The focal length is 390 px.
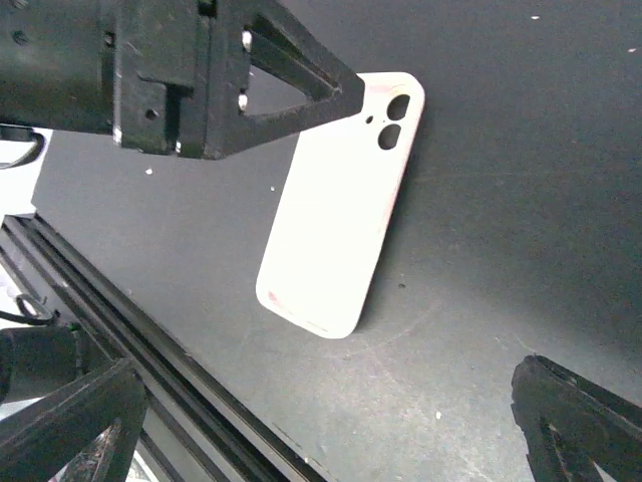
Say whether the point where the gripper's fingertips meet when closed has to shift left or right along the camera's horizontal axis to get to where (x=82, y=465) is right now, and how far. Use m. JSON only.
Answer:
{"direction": "left", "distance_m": 0.051}

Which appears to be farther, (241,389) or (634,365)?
(241,389)

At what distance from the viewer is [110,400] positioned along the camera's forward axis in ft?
0.266

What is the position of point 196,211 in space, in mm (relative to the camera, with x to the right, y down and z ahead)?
(-98, -25, 319)

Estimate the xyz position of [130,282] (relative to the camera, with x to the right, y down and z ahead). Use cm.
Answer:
(-17.0, 3.7, 35.8)

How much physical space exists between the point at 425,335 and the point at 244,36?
0.159 m

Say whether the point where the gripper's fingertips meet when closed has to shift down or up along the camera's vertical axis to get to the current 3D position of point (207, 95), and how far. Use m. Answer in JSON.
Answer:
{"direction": "up", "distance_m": 0.082}

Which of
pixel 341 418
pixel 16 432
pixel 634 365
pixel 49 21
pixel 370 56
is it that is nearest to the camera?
pixel 16 432

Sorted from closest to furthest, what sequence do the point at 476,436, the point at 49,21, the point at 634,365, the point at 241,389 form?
the point at 49,21, the point at 634,365, the point at 476,436, the point at 241,389

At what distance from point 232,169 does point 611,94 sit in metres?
0.235

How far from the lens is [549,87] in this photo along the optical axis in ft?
0.606

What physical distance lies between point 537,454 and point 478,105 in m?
0.169

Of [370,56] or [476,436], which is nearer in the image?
[476,436]

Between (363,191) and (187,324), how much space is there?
0.576 feet

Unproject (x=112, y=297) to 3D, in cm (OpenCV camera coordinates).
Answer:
(-19.8, 5.4, 37.8)

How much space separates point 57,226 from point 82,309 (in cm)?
13.3

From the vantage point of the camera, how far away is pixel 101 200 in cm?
40.9

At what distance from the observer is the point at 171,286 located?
0.323 m

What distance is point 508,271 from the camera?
0.184 m

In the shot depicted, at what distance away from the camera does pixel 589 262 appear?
16.6 centimetres

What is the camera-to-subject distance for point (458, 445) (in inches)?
7.26

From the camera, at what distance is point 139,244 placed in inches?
14.09

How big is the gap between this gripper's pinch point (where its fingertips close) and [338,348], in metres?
0.136

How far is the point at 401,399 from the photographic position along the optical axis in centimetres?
20.3

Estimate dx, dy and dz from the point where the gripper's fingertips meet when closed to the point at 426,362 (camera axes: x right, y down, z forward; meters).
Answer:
(0.053, 0.027, 0.103)

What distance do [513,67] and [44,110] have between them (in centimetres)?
20.5

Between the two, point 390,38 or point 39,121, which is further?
point 390,38
